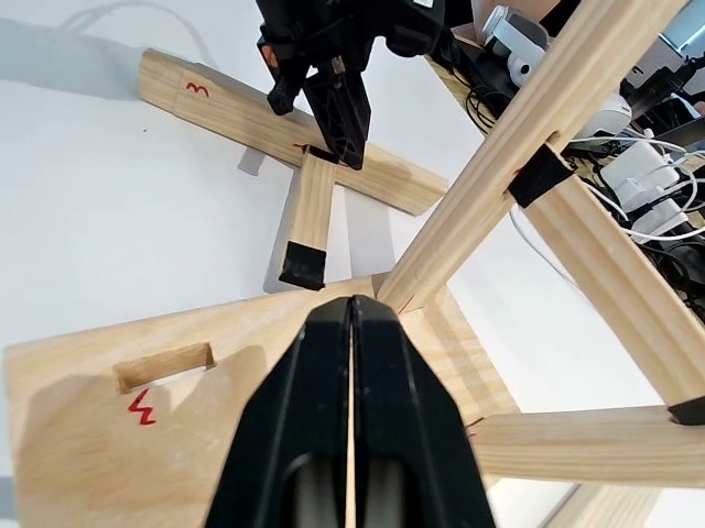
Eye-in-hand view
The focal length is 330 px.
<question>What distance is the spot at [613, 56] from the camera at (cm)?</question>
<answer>11.7 cm.</answer>
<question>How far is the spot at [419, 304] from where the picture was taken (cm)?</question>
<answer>21.0 cm.</answer>
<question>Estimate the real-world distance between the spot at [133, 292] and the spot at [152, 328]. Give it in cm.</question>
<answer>3.6 cm.</answer>
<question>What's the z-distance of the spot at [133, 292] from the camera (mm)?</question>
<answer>169 mm.</answer>
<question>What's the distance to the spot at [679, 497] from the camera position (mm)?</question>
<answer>277 mm.</answer>
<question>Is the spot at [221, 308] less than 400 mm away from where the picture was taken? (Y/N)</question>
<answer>Y.</answer>
